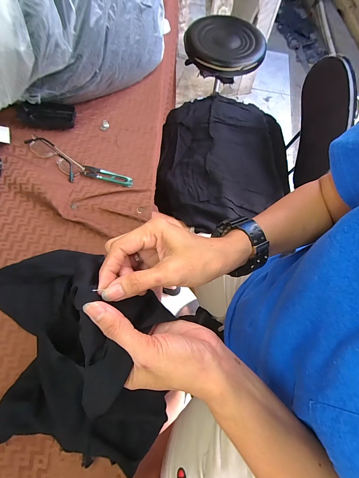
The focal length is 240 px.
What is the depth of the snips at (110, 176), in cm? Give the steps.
Edge pixels: (83, 170), (133, 183)
True span ≈ 10.0 cm
Span in the image = √((133 - 83)² + (183 - 170)²) = 52 px
Distance from the camera = focal length · true span / span in the image = 240 · 10.0 / 52 = 46.2 cm
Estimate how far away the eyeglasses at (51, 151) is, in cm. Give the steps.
Edge pixels: (30, 138), (78, 175)
True span ≈ 11.7 cm
Span in the image = √((78 - 30)² + (175 - 138)²) = 61 px
Distance from the camera = focal length · true span / span in the image = 240 · 11.7 / 61 = 46.0 cm
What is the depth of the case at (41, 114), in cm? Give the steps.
Edge pixels: (16, 115), (75, 117)
True span ≈ 12.5 cm
Span in the image = √((75 - 16)² + (117 - 115)²) = 59 px
Distance from the camera = focal length · true span / span in the image = 240 · 12.5 / 59 = 50.8 cm
